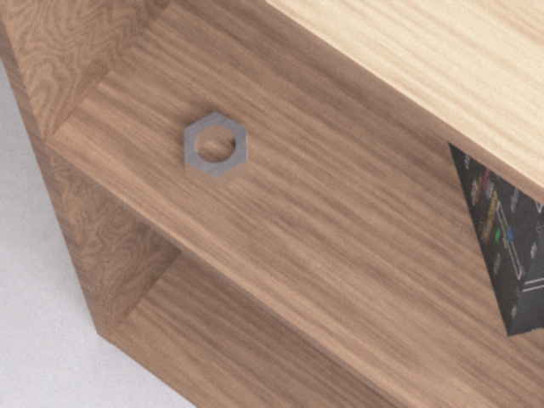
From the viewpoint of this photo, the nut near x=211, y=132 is 75.1 centimeters away.
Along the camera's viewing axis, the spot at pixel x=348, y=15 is 48.5 centimeters out.
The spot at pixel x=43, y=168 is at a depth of 79.3 centimeters.
